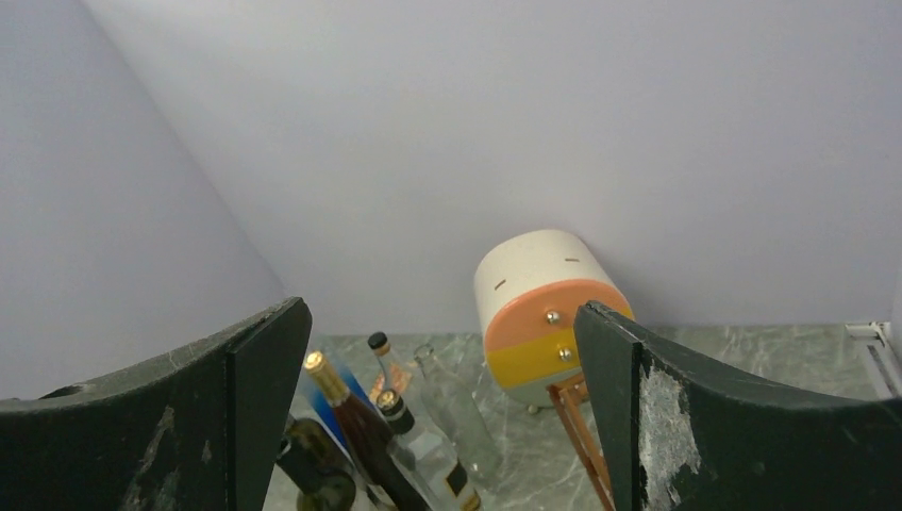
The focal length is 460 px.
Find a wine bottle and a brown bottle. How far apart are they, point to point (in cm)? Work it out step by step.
Wine bottle: pixel (421, 451), depth ≈ 58.6 cm
Brown bottle: pixel (367, 433), depth ≈ 61.3 cm
Offset across the image ≈ 7.6 cm
Depth offset = 61.3 - 58.6 = 2.7 cm
Straight-line distance = sqrt(offset across the image^2 + depth offset^2) = sqrt(7.6^2 + 2.7^2) = 8.1 cm
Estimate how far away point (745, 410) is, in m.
0.06
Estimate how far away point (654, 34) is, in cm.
59.0
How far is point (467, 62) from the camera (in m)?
0.69
